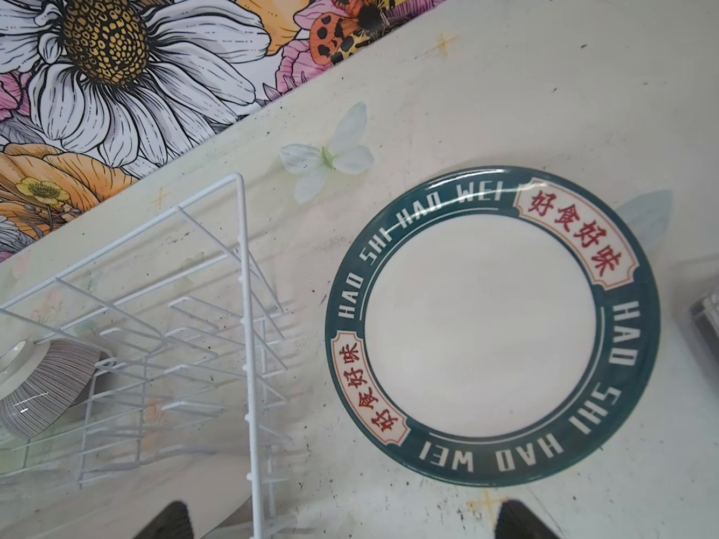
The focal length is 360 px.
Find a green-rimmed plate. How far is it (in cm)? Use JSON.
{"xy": [480, 331], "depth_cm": 25.0}
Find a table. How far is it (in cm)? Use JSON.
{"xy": [675, 113], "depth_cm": 24.0}
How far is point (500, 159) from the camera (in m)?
0.285
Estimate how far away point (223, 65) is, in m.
0.418
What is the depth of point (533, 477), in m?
0.191
